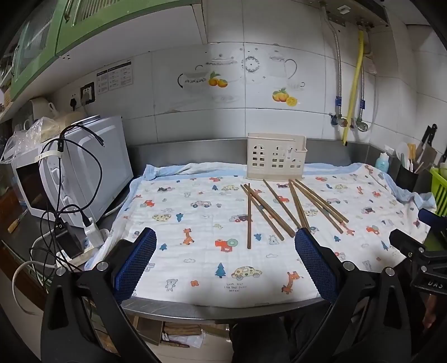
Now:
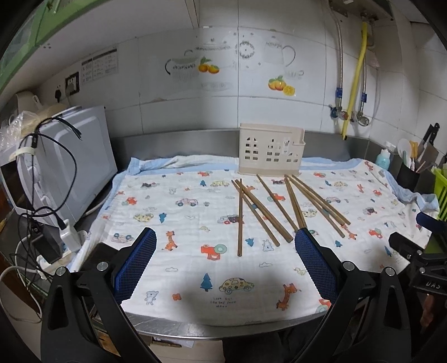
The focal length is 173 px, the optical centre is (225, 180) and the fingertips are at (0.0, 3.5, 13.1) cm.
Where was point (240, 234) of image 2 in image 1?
[249, 230]
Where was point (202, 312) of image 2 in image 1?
[216, 296]
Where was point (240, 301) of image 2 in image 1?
[250, 286]
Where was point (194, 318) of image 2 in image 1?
[209, 301]
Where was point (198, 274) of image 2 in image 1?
[213, 264]
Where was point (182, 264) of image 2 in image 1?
[199, 256]
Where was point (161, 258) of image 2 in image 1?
[179, 251]
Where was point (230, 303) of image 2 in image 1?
[242, 288]
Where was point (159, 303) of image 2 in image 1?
[178, 289]
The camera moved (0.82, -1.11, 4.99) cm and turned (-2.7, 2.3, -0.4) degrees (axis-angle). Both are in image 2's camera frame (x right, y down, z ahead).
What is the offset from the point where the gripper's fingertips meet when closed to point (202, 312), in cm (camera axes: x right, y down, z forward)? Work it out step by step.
Match in image 1: (216, 296)
Lens distortion: too large to triangulate
Depth by eye ~ 18.4 cm
Right of the camera ~ -3.2 cm
Down from the camera ~ 18.2 cm
From the fingertips = (right, down, depth) - fingertips = (-3.2, 18.2, 18.4) - (0.0, 3.5, 13.1) = (-3.2, 14.7, 5.3) cm
Would the fingertips close on that exact spot? no
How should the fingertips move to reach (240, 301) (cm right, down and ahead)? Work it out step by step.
Match in image 1: (250, 286)
Lens distortion: too large to triangulate
Depth by eye ~ 20.1 cm
Right of the camera ~ 2.1 cm
Down from the camera ~ 17.1 cm
From the fingertips = (right, down, depth) - fingertips = (2.1, 17.1, 20.1) - (0.0, 3.5, 13.1) = (2.1, 13.6, 7.0) cm
Would the fingertips close on that exact spot? no
